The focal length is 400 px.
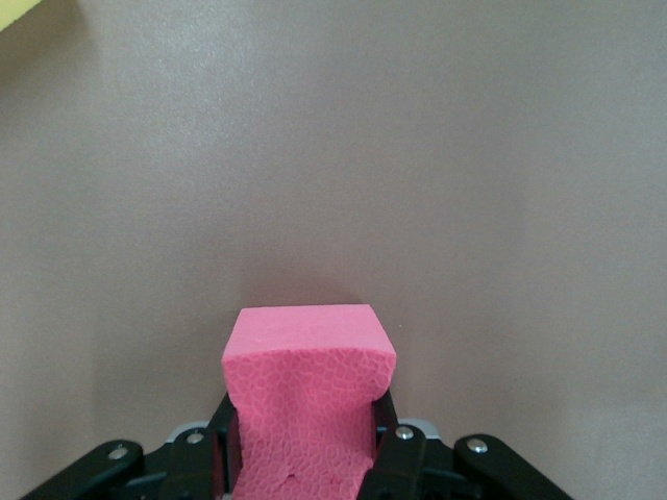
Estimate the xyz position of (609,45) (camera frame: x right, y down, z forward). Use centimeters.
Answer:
(12.9, -9.8, 18.9)

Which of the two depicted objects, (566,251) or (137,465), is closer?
(137,465)

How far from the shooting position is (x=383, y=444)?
111 mm

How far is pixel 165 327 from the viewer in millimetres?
182

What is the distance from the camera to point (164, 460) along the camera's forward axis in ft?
0.365

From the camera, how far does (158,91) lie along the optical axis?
0.172 metres

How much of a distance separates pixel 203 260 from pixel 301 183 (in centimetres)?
5.6

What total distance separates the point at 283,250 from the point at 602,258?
159 mm

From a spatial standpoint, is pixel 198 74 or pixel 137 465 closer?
pixel 137 465

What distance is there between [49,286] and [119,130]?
75 mm

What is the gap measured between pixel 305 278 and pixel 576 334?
14.2cm

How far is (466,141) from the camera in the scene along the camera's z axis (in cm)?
18.8

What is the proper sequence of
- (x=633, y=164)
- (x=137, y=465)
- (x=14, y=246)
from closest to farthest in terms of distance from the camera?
1. (x=137, y=465)
2. (x=14, y=246)
3. (x=633, y=164)

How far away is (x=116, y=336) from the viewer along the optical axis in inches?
7.07

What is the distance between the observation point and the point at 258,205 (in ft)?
0.597

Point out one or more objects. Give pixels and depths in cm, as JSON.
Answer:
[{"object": "red block", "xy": [303, 385], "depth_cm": 13.2}]

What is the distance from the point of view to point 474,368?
7.91 inches

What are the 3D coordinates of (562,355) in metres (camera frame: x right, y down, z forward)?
(0.116, 0.053, 0.205)
